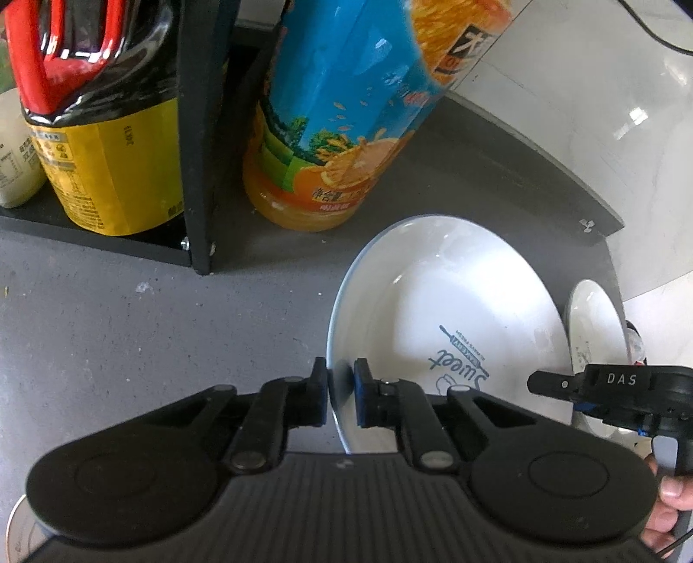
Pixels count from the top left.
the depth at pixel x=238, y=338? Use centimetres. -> Roughly 17.3 cm.
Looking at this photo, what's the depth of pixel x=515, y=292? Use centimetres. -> Roughly 22.3 cm.
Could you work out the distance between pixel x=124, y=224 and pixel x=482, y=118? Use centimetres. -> Roughly 33.1 cm.
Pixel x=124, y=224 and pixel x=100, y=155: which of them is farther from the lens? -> Pixel x=124, y=224.
